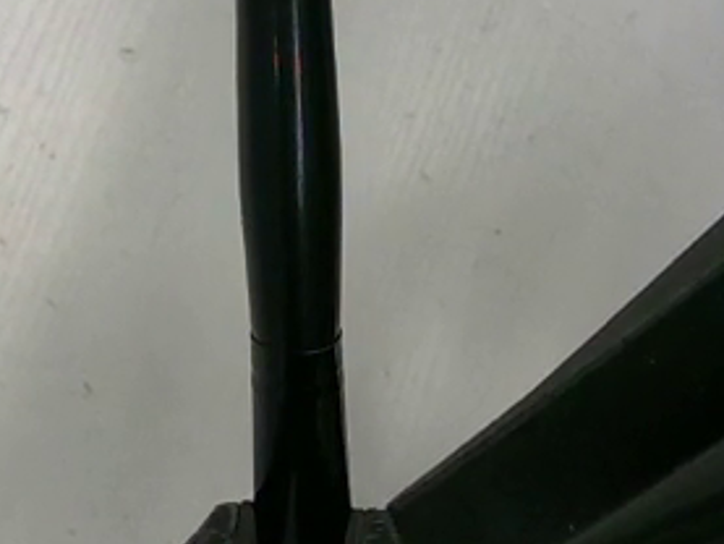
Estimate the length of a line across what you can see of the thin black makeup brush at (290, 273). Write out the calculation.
Real span: about 1.1 cm
Opposite edges: (248, 275), (337, 272)
Span in the image = sqrt((337 - 248)^2 + (275 - 272)^2) = 89 px
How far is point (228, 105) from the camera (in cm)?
31.4
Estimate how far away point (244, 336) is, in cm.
32.1
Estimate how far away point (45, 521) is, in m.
0.306
